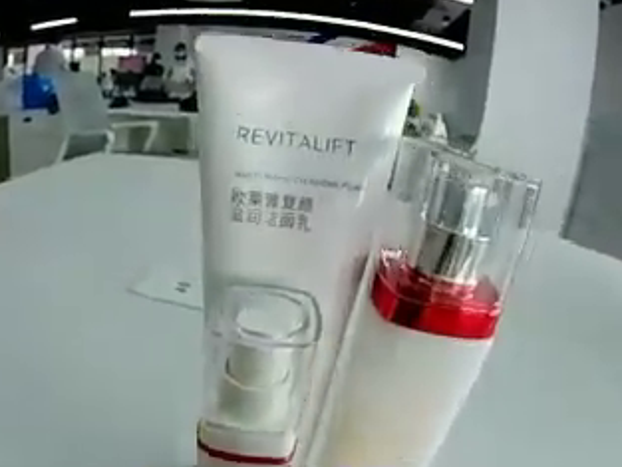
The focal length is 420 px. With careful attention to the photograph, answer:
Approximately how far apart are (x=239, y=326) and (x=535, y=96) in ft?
8.898

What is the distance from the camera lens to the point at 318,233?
116 millimetres

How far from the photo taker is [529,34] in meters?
2.124

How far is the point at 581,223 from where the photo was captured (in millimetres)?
2622

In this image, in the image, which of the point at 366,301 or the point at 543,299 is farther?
the point at 543,299

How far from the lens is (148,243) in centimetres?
43.1

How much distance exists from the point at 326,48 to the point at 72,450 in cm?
21.1

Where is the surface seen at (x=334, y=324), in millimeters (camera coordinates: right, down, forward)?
(7, 27, 123)

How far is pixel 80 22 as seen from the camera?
15.020ft

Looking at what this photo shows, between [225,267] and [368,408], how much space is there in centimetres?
6.0

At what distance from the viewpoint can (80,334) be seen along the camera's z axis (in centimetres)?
25.9

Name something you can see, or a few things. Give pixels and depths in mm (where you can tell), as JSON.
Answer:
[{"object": "tall white revitalift tube", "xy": [307, 225], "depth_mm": 115}, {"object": "red band", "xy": [245, 460]}]

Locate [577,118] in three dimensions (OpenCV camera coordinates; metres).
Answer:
(1.713, -0.781, 2.218)

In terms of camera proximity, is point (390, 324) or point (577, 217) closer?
point (390, 324)

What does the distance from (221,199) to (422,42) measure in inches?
238.27

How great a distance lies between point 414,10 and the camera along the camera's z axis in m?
5.084

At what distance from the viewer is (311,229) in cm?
11.5

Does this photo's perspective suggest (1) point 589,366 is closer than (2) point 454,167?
No
